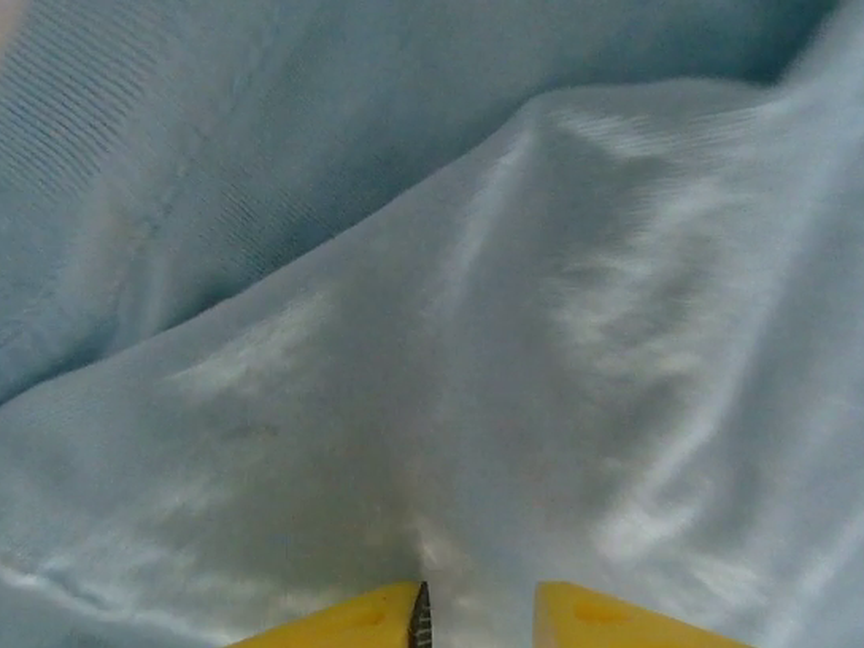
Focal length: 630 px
my fingertips and the cloth located at (x=350, y=302): how far apart? (in cm) A rough figure will do.
Answer:
5 cm
